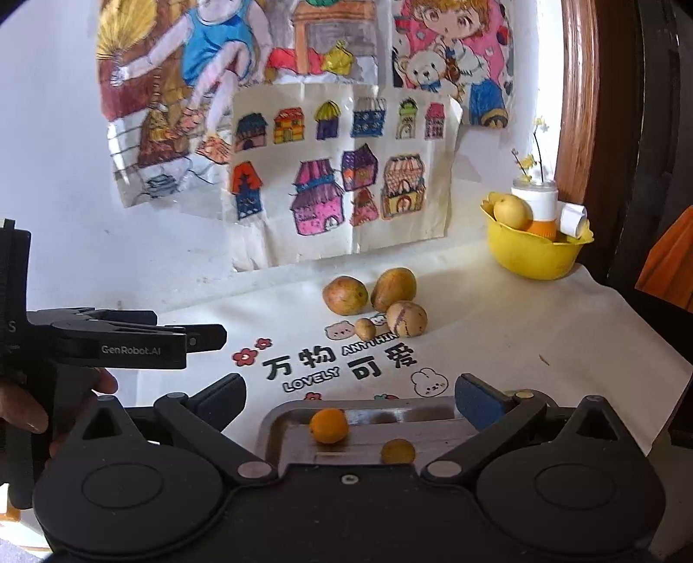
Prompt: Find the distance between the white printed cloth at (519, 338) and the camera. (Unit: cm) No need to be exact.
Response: 39 cm.

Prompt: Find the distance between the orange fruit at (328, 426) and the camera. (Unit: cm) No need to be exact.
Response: 27 cm.

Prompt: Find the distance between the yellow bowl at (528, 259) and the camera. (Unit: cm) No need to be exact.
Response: 46 cm.

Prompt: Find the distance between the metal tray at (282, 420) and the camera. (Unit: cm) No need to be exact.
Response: 30 cm.

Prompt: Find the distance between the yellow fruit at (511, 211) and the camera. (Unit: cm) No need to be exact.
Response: 43 cm.

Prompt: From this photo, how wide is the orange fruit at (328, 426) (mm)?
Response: 35 mm.

